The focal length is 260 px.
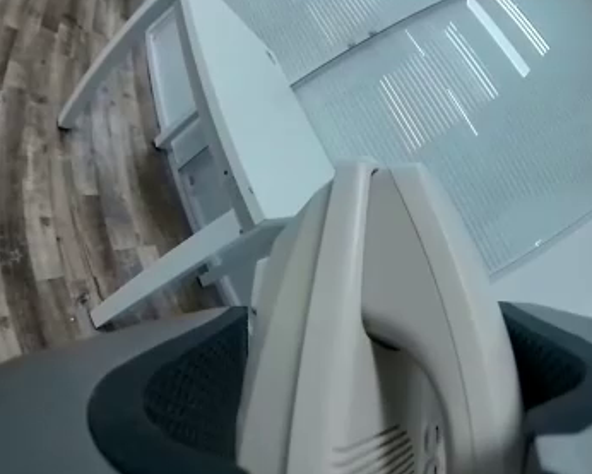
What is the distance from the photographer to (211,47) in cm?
50.5

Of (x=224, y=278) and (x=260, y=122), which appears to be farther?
(x=224, y=278)

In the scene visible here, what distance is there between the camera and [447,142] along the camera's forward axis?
804mm

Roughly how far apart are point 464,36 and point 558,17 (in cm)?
50.5

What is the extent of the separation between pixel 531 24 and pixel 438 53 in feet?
1.566

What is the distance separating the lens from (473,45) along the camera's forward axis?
2.257 feet

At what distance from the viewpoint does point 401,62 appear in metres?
0.836

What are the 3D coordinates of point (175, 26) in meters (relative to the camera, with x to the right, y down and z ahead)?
(-0.864, -1.246, 1.330)

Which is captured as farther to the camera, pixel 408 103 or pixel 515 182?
pixel 408 103

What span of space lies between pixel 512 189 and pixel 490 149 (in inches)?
6.97

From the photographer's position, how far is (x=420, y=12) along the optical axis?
75.4cm

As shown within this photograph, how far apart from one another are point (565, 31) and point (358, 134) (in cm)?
108.7

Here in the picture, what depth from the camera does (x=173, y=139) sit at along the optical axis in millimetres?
1318

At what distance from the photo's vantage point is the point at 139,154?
47.87 inches

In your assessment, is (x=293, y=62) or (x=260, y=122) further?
(x=293, y=62)

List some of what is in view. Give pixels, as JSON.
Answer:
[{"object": "handset", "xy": [479, 430]}]

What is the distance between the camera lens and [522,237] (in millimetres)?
721

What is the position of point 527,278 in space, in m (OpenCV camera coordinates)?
(0.817, 0.197, 0.706)
